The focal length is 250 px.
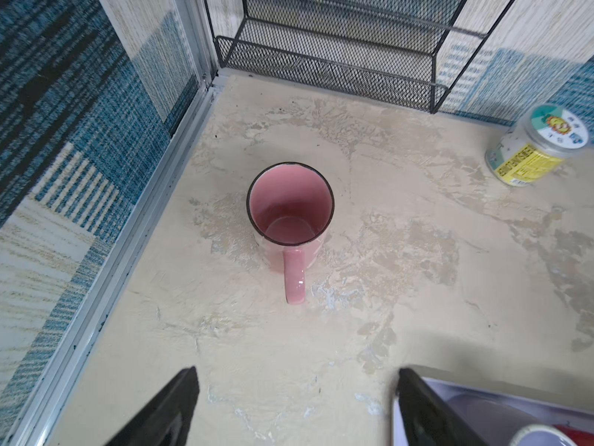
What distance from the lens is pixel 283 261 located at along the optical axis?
0.24 meters

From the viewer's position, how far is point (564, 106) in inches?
17.11

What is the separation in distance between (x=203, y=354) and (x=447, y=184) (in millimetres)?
419

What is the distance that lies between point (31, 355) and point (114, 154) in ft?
0.82

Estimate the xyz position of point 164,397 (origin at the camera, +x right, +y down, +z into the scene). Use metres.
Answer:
(-0.039, 0.048, 0.075)

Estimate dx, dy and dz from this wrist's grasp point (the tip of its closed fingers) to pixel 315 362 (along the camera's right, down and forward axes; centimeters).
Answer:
(2.1, 10.5, 20.1)

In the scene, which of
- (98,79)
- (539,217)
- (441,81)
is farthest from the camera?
(441,81)

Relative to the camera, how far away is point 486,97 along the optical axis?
17.80 inches

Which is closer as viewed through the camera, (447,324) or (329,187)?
(329,187)

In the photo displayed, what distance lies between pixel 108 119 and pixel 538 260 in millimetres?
625

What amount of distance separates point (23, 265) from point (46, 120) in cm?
14.8

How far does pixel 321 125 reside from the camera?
1.444 feet

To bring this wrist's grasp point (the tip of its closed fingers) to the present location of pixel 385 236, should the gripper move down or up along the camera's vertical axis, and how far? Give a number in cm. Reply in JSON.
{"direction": "up", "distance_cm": 3.0}

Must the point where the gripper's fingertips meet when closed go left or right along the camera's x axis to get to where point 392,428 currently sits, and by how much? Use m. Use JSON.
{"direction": "right", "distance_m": 0.102}

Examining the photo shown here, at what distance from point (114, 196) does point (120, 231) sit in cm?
5.8

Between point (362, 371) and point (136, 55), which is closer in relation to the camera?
point (362, 371)

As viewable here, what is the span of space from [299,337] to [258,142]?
28.9 centimetres

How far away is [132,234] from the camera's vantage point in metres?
0.39

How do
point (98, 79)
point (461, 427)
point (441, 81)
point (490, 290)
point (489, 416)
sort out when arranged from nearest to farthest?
point (461, 427) → point (489, 416) → point (98, 79) → point (490, 290) → point (441, 81)

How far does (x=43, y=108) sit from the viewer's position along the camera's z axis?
0.823 ft

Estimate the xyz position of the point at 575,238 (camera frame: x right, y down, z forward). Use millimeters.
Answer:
(418, 21, 374)

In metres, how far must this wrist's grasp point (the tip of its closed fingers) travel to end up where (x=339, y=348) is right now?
0.23

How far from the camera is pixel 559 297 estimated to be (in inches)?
13.31

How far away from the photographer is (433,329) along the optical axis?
1.036 feet

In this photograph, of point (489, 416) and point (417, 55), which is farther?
point (417, 55)

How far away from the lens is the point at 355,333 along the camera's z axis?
0.31 meters

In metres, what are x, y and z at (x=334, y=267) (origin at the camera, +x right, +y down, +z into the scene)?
(0.050, 0.056, 0.341)
